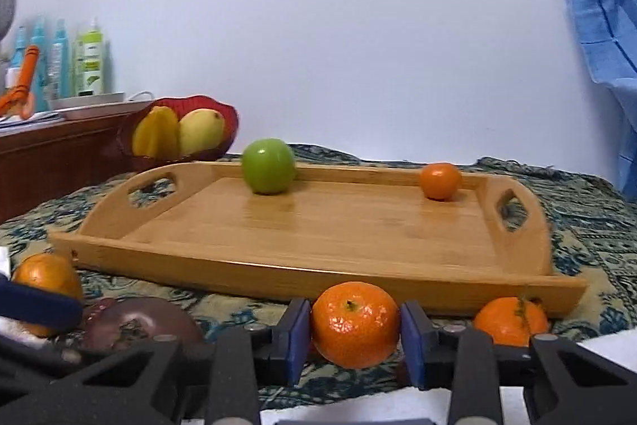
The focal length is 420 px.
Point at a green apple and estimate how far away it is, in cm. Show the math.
Pixel: (268, 164)
Edge pixels: (268, 138), (268, 195)
Size in the image = 195 - 138 = 57 px
Actual size: about 5.9 cm
Distance = focal length * actual size / size in the image = 420 * 5.9 / 57 = 43.5 cm
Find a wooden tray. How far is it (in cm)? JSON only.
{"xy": [306, 236], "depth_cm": 32.7}
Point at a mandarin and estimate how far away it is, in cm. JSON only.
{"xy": [354, 323], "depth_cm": 13.1}
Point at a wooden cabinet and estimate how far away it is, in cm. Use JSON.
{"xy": [8, 170], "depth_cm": 44.7}
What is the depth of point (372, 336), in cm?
13.0
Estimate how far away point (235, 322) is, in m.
0.233
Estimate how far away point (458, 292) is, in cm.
22.8
